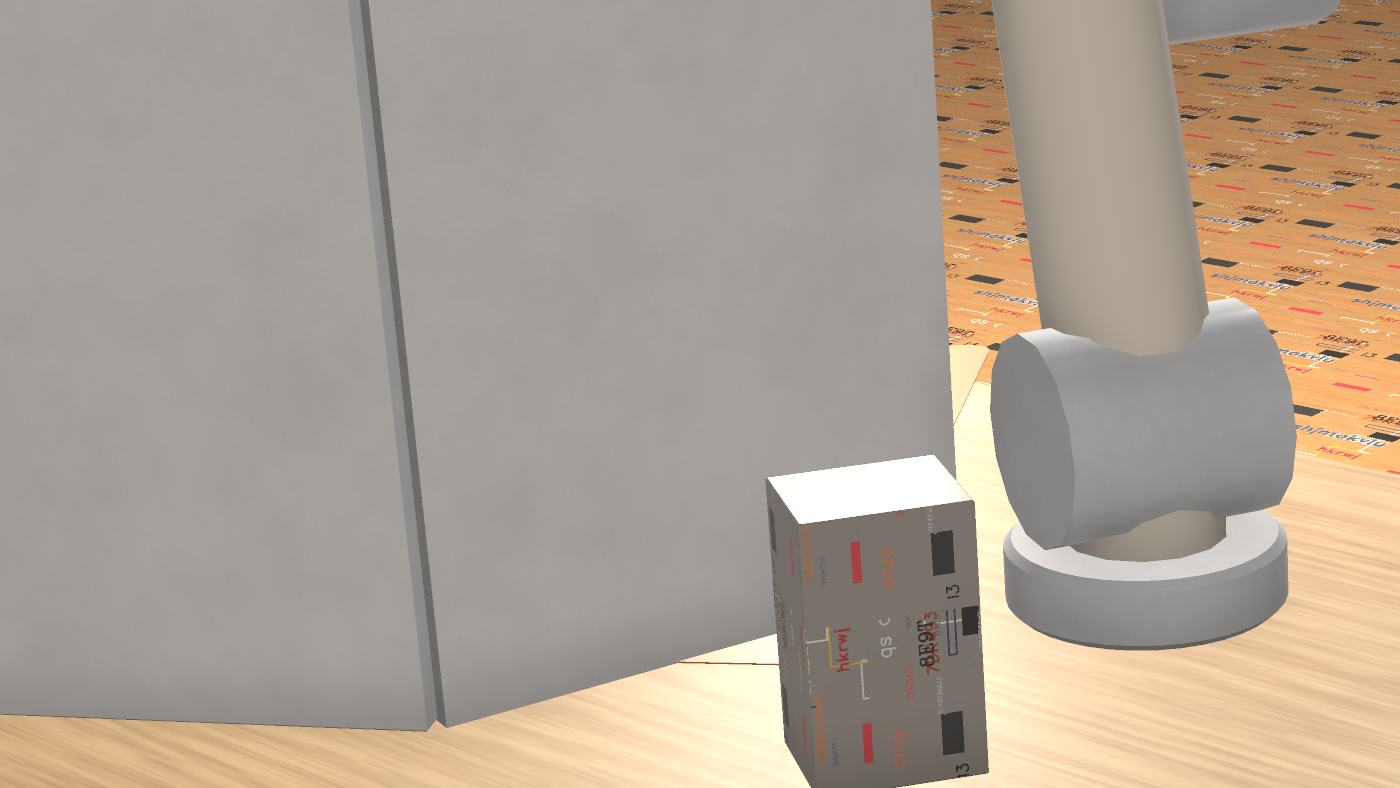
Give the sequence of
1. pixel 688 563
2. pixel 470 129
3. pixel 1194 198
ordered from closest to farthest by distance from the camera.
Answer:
pixel 470 129, pixel 688 563, pixel 1194 198

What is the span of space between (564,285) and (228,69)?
181mm

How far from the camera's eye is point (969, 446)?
1834 millimetres

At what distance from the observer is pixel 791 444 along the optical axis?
157.0cm

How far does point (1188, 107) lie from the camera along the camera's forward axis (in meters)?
5.757

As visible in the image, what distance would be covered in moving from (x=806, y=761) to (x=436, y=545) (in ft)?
0.654

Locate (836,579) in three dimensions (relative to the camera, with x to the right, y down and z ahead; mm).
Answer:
(57, 78, 1384)

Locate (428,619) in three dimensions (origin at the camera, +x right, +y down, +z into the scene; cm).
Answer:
(-12.4, 10.3, 150.6)

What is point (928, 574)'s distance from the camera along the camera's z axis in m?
1.391

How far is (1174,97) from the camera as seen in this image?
1.554 meters

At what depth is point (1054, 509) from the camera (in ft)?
5.063

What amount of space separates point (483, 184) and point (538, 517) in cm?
16.0

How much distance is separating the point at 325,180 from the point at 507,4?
0.364 feet

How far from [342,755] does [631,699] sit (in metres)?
0.137

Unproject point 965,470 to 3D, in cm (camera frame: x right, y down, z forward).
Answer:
(14.5, 4.2, 179.7)

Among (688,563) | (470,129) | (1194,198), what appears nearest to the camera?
(470,129)

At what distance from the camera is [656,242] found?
59.37 inches

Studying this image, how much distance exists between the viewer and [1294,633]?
5.075 feet

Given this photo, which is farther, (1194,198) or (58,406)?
(1194,198)

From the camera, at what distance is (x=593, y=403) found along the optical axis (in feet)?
4.961

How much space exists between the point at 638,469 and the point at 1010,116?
0.806 ft

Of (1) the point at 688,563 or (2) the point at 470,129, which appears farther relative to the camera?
(1) the point at 688,563
